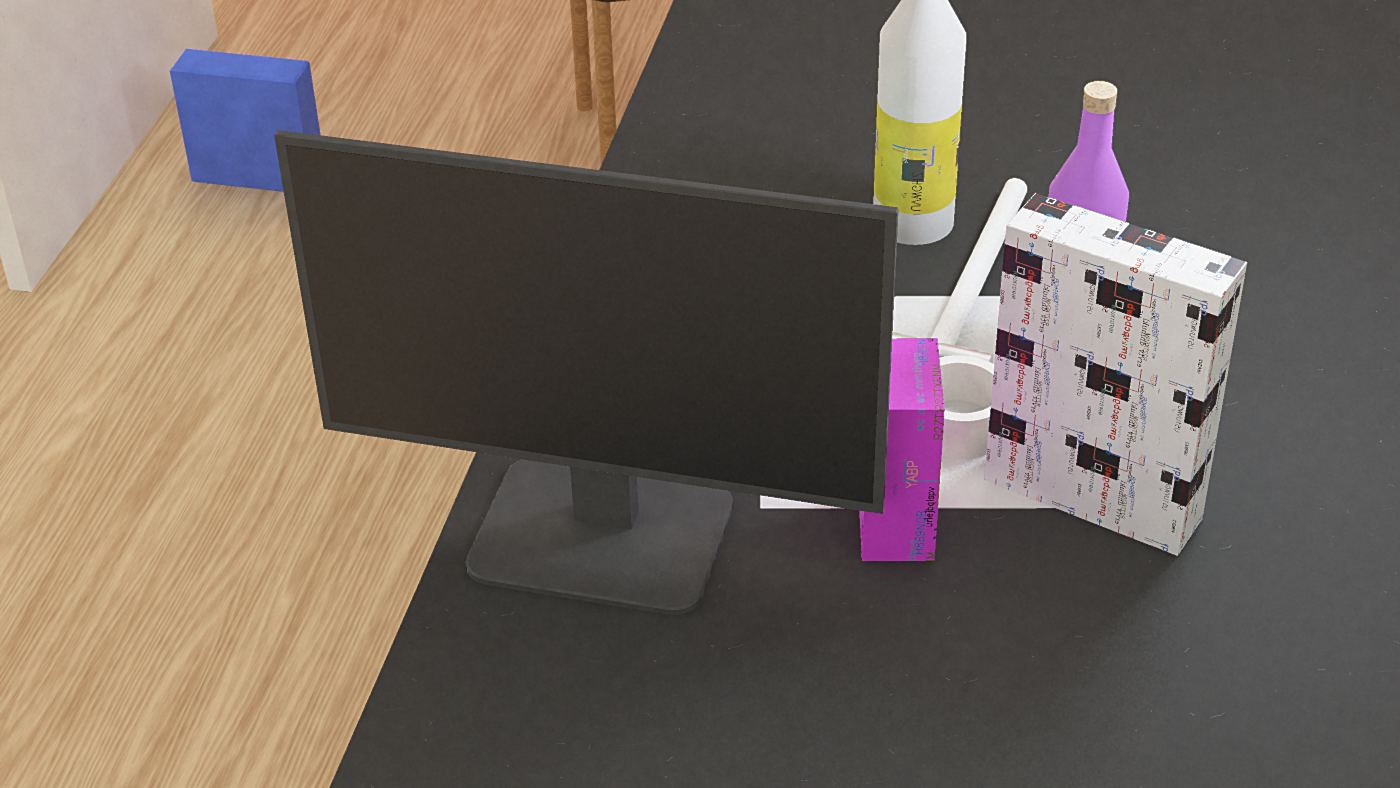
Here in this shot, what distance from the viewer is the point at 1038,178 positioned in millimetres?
2474

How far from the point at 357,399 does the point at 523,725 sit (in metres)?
0.34

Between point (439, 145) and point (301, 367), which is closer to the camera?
point (301, 367)

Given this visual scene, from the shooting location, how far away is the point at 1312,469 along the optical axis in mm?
2096

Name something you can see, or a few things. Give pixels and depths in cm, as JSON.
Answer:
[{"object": "box", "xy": [1110, 370], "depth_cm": 192.7}]

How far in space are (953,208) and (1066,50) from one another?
40.3cm

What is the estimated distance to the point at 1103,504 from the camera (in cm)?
202.2

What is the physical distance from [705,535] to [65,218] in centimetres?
190.2

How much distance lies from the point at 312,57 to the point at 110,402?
3.222 ft

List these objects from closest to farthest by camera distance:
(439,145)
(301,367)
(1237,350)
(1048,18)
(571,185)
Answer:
1. (571,185)
2. (1237,350)
3. (1048,18)
4. (301,367)
5. (439,145)

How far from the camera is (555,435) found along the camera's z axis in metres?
1.97

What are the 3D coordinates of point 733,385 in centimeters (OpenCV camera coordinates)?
(2.8, -0.7, 188.1)

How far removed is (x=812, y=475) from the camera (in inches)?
75.76

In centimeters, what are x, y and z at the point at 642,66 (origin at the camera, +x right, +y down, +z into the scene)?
(-10.3, -58.8, 397.8)

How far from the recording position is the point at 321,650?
288.8cm

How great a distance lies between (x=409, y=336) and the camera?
6.348 ft

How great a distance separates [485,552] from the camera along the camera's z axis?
201.5 centimetres

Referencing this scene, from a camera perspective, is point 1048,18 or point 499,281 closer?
point 499,281
